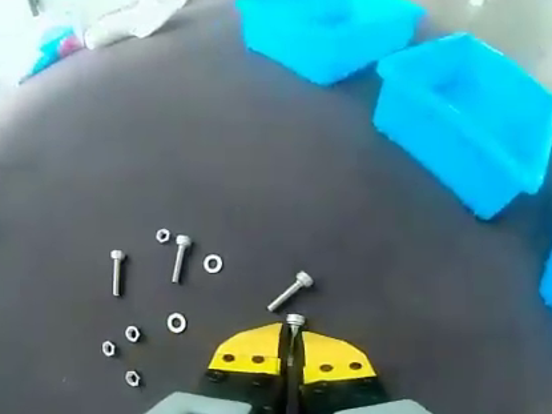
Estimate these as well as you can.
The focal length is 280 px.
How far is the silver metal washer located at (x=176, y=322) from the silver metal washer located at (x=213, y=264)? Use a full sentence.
Measured in 3D, the distance from the silver metal washer located at (x=176, y=322) to the silver metal washer located at (x=213, y=264) is 0.036 m.
